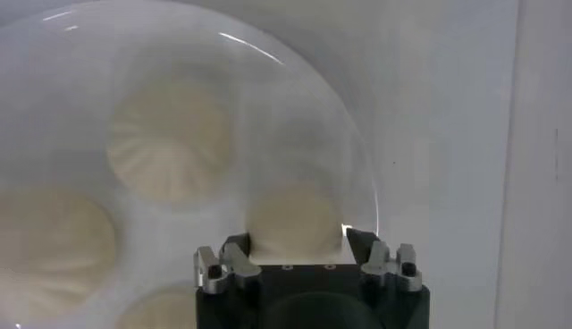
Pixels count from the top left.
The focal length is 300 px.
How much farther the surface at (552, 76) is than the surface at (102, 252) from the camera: 118 mm.
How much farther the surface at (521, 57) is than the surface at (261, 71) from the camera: 95 mm.
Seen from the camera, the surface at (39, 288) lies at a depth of 201 mm.
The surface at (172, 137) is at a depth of 198 mm.
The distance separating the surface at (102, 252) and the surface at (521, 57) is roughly 418 mm.
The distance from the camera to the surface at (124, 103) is 190 mm.
